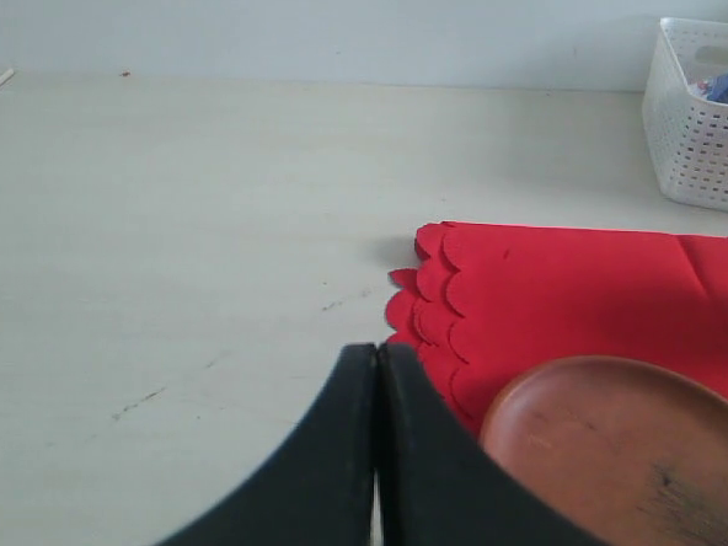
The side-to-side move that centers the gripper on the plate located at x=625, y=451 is 115 millimetres to the right.
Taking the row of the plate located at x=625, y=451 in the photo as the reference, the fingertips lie above it.
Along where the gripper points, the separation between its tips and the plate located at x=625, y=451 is 129 millimetres.
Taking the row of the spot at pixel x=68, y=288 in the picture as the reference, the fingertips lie below it.
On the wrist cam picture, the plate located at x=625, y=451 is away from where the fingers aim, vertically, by 127 millimetres down.
